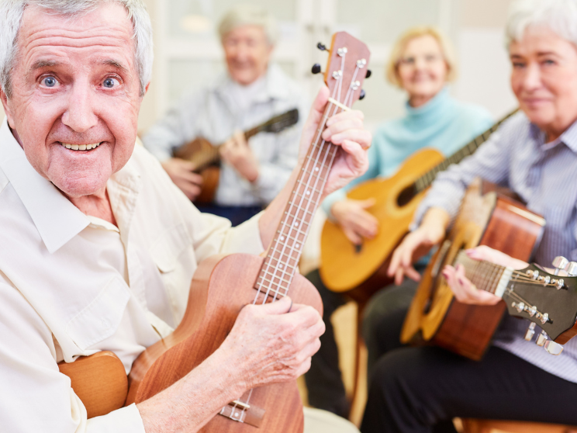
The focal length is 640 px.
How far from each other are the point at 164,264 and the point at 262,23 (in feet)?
5.65

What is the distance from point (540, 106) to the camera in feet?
5.03

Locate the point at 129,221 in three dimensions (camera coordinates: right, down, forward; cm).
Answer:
(-28, 1, 112)

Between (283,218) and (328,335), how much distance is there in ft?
3.91

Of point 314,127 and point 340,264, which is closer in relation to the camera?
point 314,127

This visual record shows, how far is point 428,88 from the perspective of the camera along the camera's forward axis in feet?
8.32

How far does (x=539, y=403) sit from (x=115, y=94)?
110 centimetres

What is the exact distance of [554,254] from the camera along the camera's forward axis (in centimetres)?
150

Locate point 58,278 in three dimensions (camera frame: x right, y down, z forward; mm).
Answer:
(-342, 92, 942)

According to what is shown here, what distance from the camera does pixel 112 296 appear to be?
1.02m

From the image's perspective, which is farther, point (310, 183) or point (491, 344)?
point (491, 344)

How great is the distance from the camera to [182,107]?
9.20 ft

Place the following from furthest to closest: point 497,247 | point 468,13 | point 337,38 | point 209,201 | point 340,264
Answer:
point 468,13 → point 209,201 → point 340,264 → point 497,247 → point 337,38

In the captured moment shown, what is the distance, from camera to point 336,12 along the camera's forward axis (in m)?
4.23

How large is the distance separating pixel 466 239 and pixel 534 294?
1.56ft

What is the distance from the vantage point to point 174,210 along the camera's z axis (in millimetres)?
1292

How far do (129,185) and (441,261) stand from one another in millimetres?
950

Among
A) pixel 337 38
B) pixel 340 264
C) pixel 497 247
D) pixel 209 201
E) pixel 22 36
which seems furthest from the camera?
pixel 209 201

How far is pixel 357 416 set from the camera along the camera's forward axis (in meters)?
2.38

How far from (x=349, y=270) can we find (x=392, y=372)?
2.22 feet

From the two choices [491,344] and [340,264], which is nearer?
[491,344]

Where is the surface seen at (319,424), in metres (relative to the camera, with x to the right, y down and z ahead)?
(0.07, 0.43, 1.34)

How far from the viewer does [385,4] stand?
14.3ft
